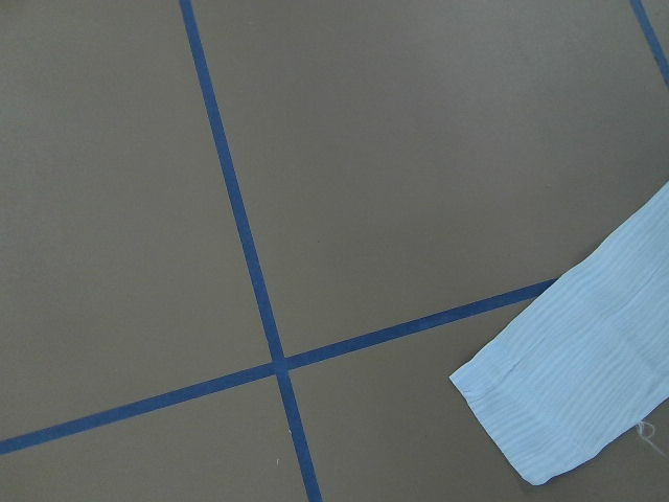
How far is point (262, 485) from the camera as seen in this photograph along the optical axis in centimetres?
36.1

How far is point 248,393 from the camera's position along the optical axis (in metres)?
0.372

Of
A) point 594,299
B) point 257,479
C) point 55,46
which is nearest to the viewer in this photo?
point 257,479

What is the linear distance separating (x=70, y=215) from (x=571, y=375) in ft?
1.366

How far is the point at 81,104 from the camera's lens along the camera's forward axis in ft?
1.336

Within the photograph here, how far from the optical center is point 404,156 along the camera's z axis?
0.407 m

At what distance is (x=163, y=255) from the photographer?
38.8 cm

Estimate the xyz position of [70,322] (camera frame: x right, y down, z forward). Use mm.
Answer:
(-205, 53, 377)

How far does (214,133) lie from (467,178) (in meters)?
0.214

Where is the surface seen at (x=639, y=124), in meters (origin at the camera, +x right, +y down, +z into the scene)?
(0.263, -0.111, 0.419)

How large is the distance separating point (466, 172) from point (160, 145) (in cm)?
25.5

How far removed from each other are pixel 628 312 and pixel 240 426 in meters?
0.317

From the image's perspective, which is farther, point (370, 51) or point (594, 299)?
point (370, 51)

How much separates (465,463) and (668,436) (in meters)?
0.161

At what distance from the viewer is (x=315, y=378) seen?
375mm

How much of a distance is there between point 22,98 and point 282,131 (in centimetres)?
22.0

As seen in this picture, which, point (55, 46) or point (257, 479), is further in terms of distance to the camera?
point (55, 46)

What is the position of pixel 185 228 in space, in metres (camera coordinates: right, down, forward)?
(-0.121, -0.020, 0.392)

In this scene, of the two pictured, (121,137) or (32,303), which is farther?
(121,137)

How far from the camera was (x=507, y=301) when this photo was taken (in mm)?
389

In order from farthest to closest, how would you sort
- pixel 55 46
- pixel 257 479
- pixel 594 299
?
pixel 55 46, pixel 594 299, pixel 257 479

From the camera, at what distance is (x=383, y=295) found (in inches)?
15.25

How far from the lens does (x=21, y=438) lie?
1.187 ft
